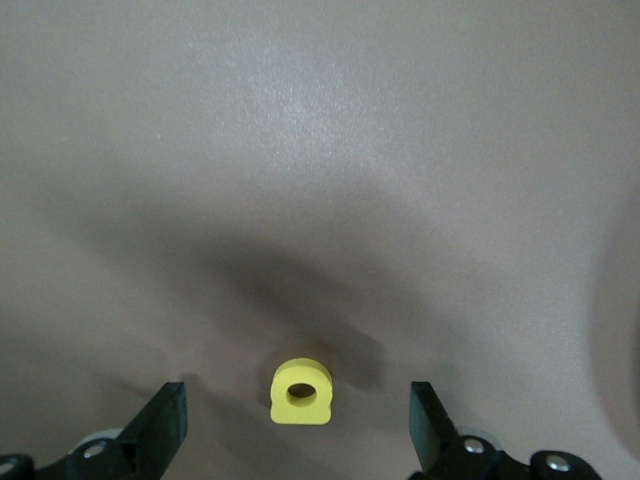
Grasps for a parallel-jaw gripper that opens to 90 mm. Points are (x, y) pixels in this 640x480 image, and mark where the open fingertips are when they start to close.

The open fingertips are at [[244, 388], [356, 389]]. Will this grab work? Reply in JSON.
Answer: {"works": true}

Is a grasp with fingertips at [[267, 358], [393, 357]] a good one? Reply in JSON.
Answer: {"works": false, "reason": "slips"}

